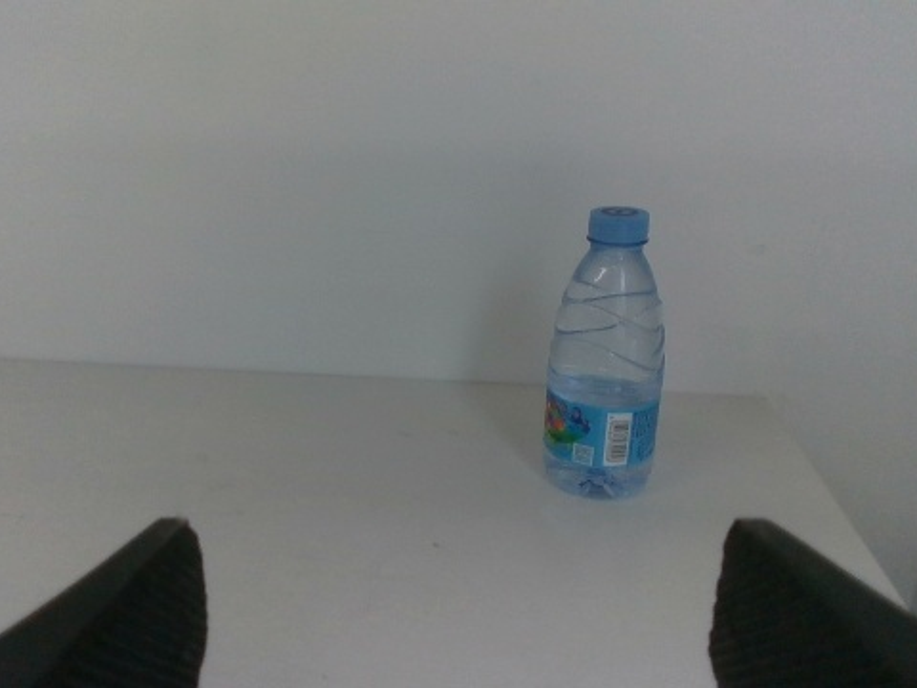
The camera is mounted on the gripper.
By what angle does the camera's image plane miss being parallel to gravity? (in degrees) 21°
